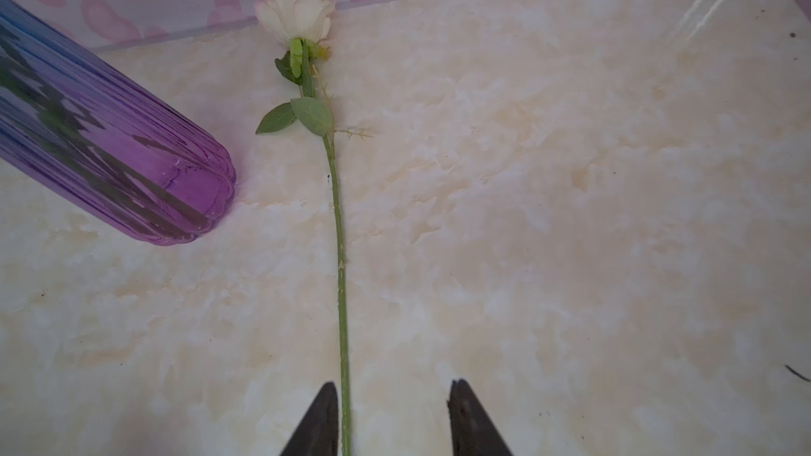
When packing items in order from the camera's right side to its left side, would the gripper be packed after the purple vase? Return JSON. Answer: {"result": "no"}
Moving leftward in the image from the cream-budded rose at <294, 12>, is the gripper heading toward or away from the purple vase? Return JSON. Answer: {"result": "toward"}
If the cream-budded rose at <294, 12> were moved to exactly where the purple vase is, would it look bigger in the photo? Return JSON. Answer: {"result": "yes"}
